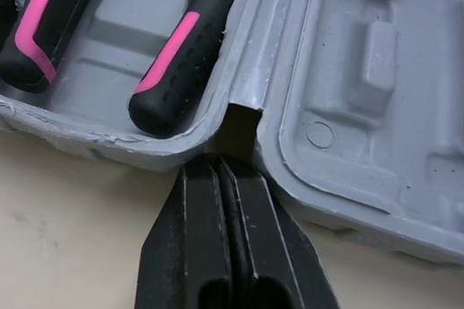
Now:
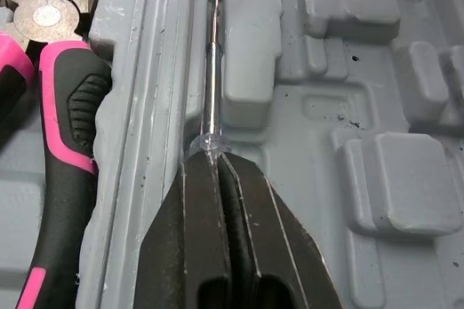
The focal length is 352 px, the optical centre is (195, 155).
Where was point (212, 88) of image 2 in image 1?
out of view
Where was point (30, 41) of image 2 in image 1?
out of view
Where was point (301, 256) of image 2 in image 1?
on the gripper
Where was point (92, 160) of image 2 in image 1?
out of view
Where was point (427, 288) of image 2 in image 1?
out of view
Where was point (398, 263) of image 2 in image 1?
out of view
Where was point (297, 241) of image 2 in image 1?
on the gripper
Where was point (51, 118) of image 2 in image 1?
out of view
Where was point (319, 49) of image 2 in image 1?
out of view
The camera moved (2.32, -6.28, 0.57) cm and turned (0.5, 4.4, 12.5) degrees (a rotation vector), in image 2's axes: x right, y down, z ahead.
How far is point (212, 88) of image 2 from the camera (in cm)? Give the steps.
Match in image 1: out of view, so can't triangulate
Depth by eye ≈ 11.5 cm
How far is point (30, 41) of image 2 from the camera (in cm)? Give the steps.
Match in image 1: out of view, so can't triangulate
Depth by eye ≈ 11.6 cm
